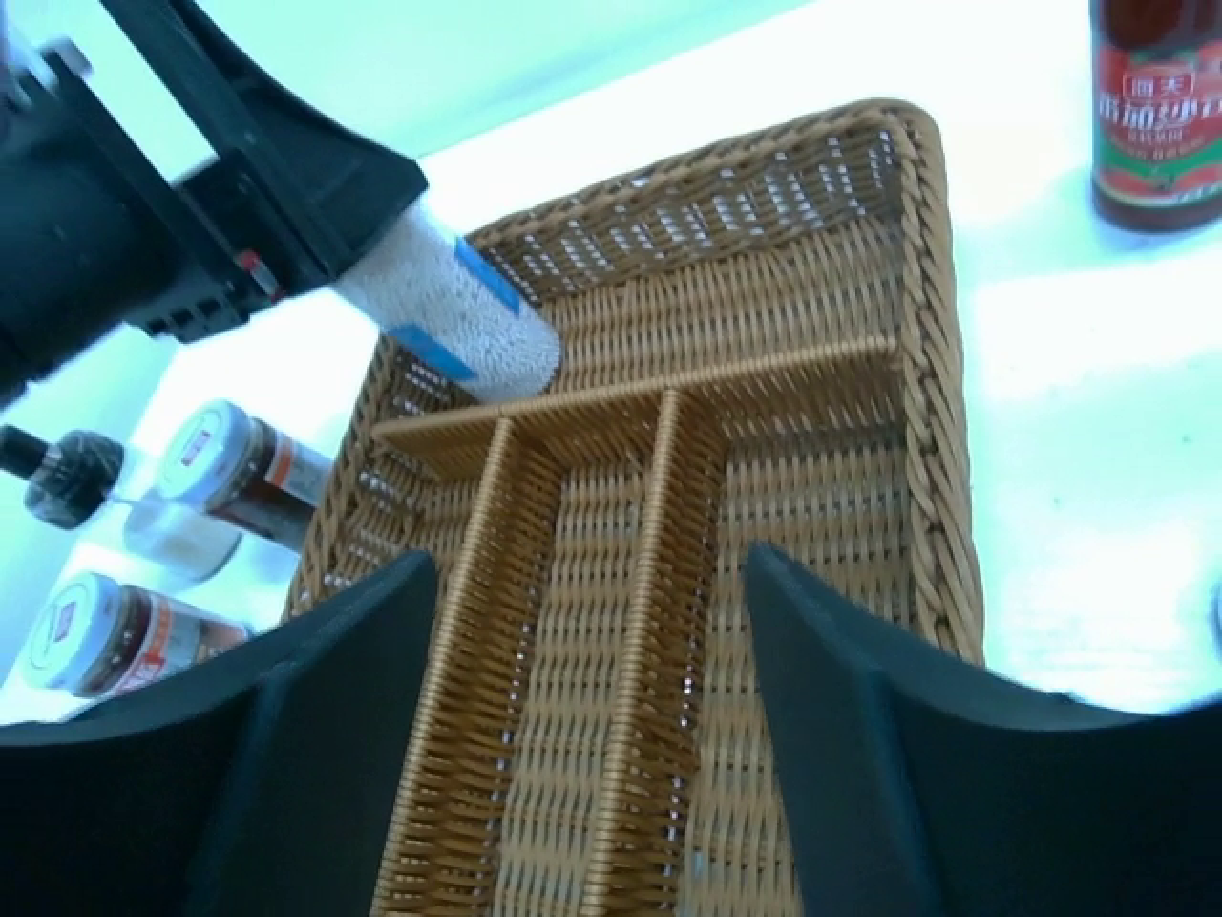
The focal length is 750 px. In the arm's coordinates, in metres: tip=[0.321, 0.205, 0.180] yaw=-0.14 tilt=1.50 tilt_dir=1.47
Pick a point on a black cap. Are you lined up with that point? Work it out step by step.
Black cap: at (23, 453)
Going straight down, the gripper lands at: (828, 740)
Gap right in the image ~ -0.391 m
Gap up in the image ~ 0.181 m
Image right, in the arm's axes = (cos(yaw), sin(yaw)) = (cos(-0.14), sin(-0.14)) = (0.990, -0.140)
Image up, in the arm's axes = (-sin(yaw), cos(yaw)) = (0.140, 0.990)
Move = gap right * image right + gap up * image up = -0.391 * (0.990, -0.140) + 0.181 * (0.140, 0.990) = (-0.362, 0.234) m
New position = tip + move = (0.321, 0.205) + (-0.362, 0.234) = (-0.041, 0.439) m
Distance to move = sqrt((-0.362)**2 + 0.234**2) = 0.431 m
Lined up (within 0.02 m)? 0.431 >= 0.02, so no
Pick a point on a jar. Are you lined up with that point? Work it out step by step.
Jar: at (231, 467)
Going straight down, the gripper lands at: (828, 740)
Gap right in the image ~ -0.261 m
Gap up in the image ~ 0.154 m
Image right, in the arm's axes = (cos(yaw), sin(yaw)) = (cos(-0.14), sin(-0.14)) = (0.990, -0.140)
Image up, in the arm's axes = (-sin(yaw), cos(yaw)) = (0.140, 0.990)
Move = gap right * image right + gap up * image up = -0.261 * (0.990, -0.140) + 0.154 * (0.140, 0.990) = (-0.237, 0.189) m
New position = tip + move = (0.321, 0.205) + (-0.237, 0.189) = (0.084, 0.394) m
Distance to move = sqrt((-0.237)**2 + 0.189**2) = 0.303 m
Lined up (within 0.02 m)? 0.303 >= 0.02, so no
